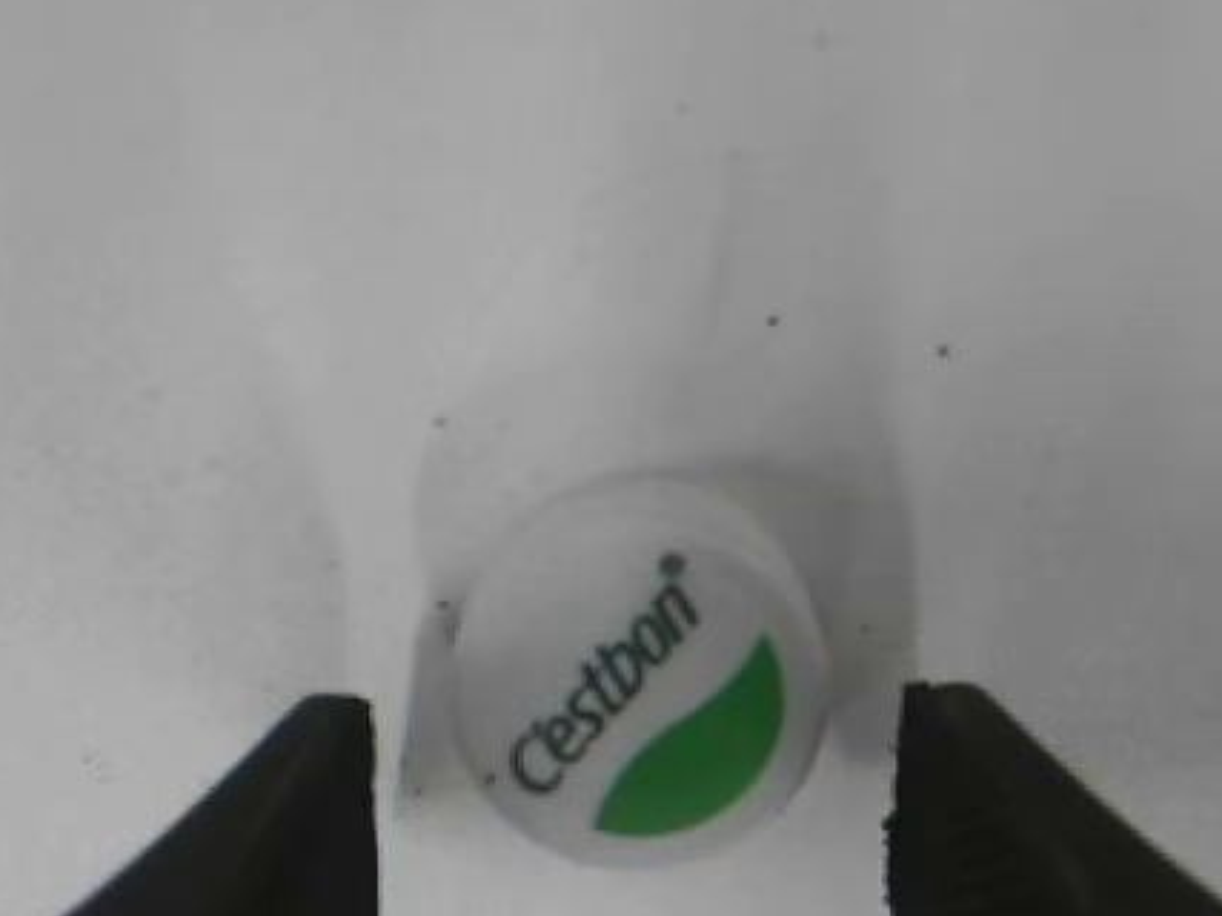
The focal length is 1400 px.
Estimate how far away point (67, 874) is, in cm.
12.6
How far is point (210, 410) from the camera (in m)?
0.11
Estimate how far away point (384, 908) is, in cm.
12.6
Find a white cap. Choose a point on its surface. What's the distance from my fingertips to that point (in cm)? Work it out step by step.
Where the fingertips would meet: at (643, 797), depth ≈ 12.1 cm
White cap: at (636, 705), depth ≈ 10.6 cm
Ahead = object depth - fingertip depth = 10.6 - 12.1 = -1.5 cm
Right of the fingertips ≈ 0.0 cm
Down from the fingertips ≈ -1.0 cm
Distance = √(ahead² + right² + down²) = √((-1.5)² + 0.0² + (-1.0)²) = 1.8 cm
